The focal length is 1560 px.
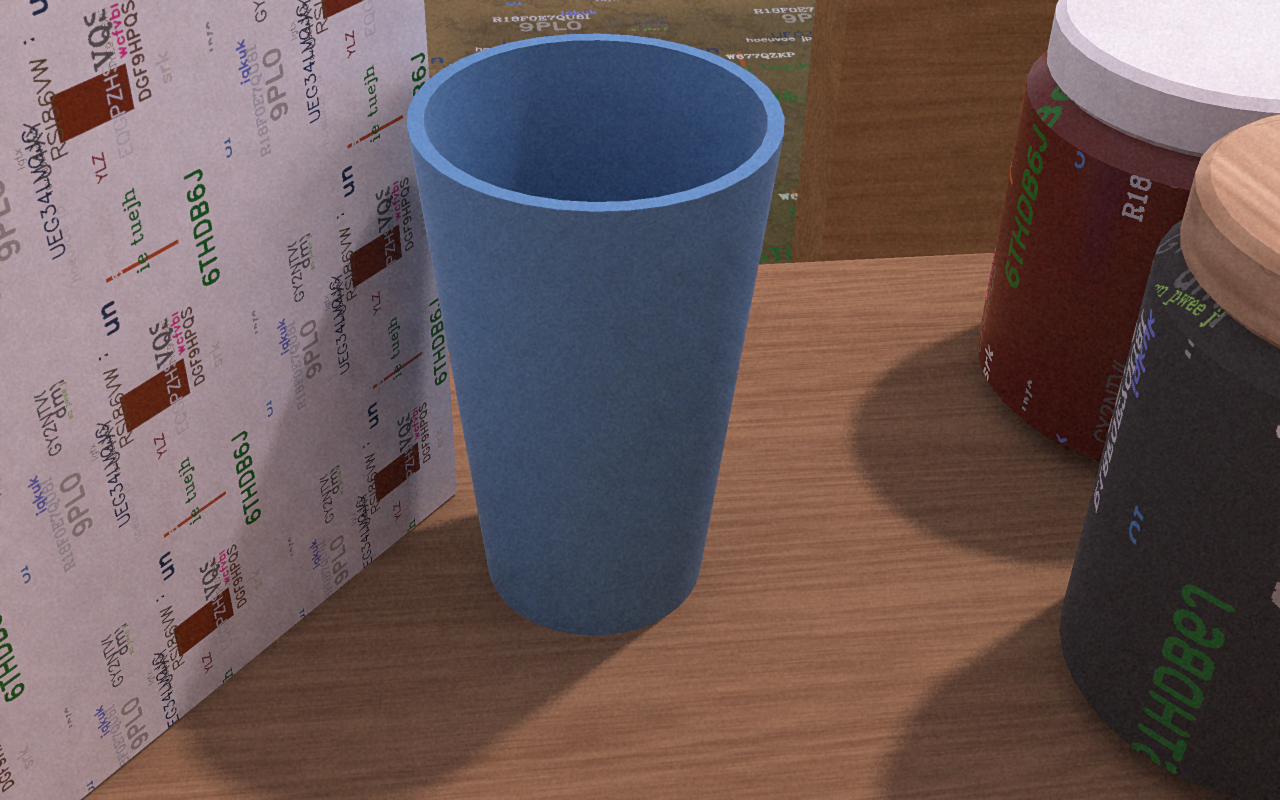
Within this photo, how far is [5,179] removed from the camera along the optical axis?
227mm

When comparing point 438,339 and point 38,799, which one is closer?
point 38,799

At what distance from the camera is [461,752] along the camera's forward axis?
30.4cm

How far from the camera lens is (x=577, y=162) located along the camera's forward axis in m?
0.319

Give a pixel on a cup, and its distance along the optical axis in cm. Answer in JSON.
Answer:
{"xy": [595, 304], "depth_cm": 26.8}

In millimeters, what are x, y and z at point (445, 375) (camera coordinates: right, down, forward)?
(-43, -5, 341)

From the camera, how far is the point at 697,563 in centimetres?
33.6

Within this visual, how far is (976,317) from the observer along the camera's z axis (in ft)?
1.398

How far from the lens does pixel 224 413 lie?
0.938 feet

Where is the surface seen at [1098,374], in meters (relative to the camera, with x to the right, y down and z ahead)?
(0.105, -0.006, 0.358)

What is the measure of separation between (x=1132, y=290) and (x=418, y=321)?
15.5cm

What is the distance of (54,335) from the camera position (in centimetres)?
24.6

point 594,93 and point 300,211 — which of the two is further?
point 594,93

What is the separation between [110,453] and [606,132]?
116 mm

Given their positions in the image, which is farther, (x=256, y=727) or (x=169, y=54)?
(x=256, y=727)

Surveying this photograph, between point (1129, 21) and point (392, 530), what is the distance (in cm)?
19.7

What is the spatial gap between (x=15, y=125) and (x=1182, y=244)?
0.613 ft

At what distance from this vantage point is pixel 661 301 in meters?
0.270
